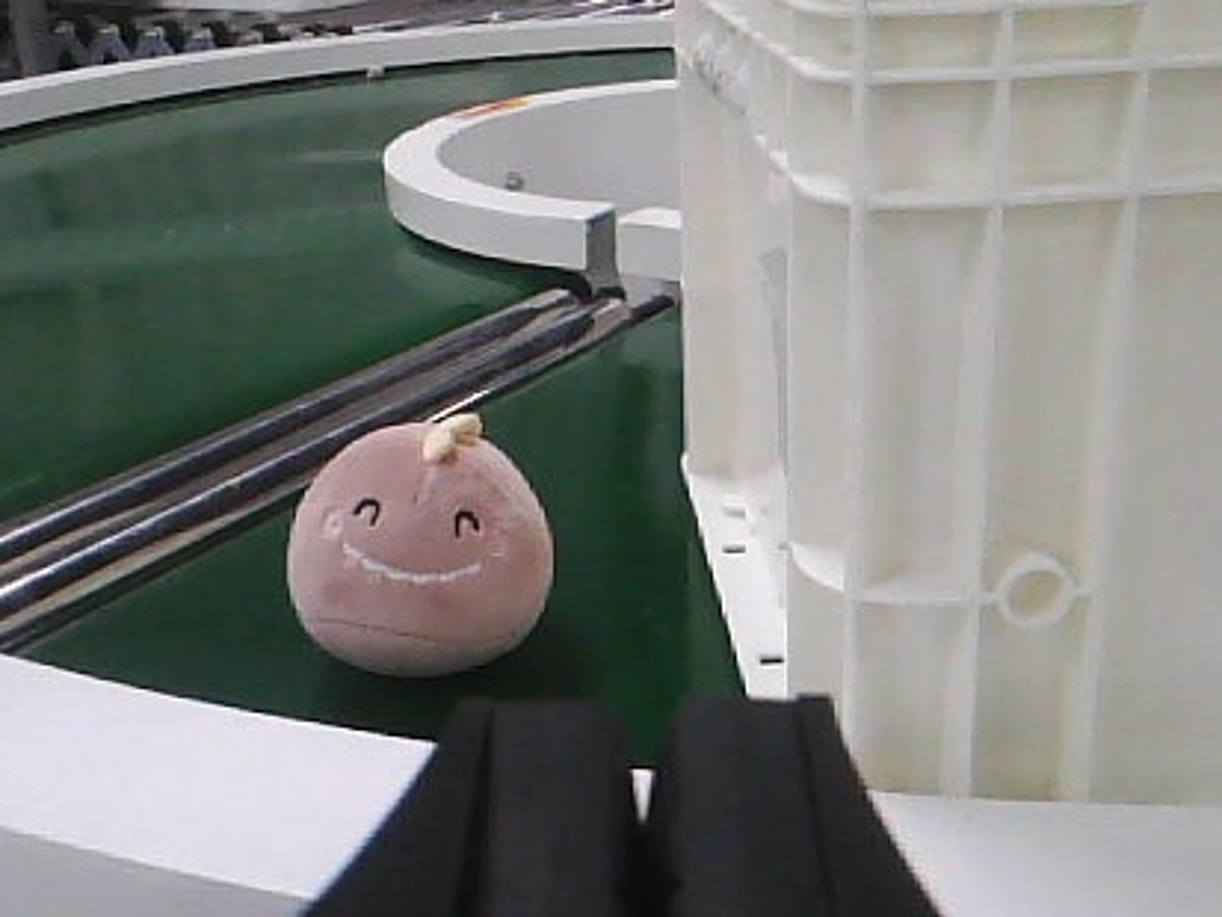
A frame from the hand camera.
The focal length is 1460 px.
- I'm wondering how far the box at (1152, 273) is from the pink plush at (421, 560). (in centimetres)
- Measured point to point, the pink plush at (421, 560) and the box at (1152, 273) are 21.9 centimetres apart.
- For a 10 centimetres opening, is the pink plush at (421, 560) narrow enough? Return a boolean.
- true
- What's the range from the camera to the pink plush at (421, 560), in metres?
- The pink plush at (421, 560) lies at roughly 0.421 metres from the camera.
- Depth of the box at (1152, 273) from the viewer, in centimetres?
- The box at (1152, 273) is at a depth of 29.6 centimetres.
